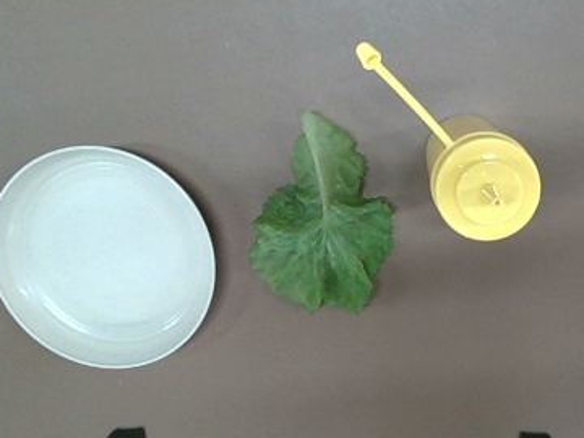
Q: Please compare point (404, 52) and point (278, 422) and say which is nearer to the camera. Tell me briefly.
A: The nearer to the camera, of point (404, 52) and point (278, 422), is point (404, 52).
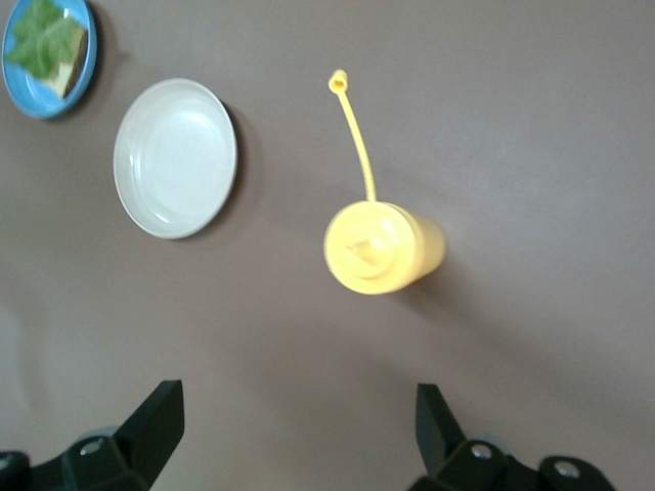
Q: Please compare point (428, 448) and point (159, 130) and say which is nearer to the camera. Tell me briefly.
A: The nearer to the camera, of point (428, 448) and point (159, 130), is point (428, 448).
